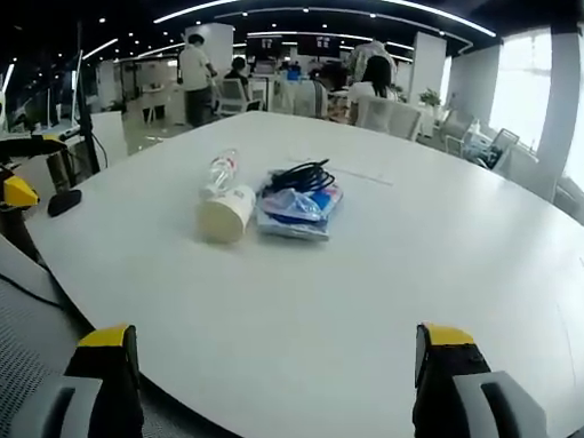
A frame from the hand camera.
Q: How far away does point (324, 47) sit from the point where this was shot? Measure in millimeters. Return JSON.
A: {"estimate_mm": 2568}
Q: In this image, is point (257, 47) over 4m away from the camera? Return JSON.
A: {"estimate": false}
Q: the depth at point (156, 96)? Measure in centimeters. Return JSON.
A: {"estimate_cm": 422.1}
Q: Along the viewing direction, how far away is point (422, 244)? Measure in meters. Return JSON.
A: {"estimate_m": 0.365}
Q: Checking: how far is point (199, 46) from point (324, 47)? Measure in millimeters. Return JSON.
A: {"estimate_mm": 1810}
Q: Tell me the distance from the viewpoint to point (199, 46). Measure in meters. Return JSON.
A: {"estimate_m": 2.709}
